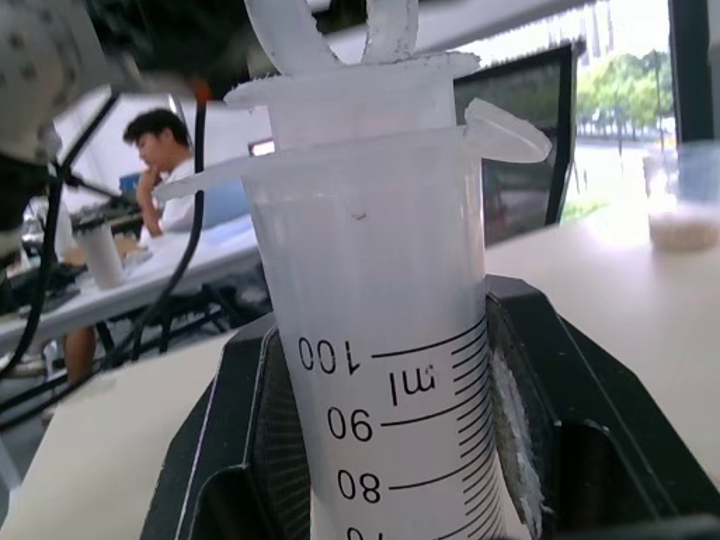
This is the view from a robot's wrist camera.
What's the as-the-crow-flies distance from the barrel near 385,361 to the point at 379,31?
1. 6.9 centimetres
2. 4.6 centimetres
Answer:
2
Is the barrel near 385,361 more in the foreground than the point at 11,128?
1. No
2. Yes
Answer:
2
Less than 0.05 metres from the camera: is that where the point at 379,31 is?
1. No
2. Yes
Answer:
1
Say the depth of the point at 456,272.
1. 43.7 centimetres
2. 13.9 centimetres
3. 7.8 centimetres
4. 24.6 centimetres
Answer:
3
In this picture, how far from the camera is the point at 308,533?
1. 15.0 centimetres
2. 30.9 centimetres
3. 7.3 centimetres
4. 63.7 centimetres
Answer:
3
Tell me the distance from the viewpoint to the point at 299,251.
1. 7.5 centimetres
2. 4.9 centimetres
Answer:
1
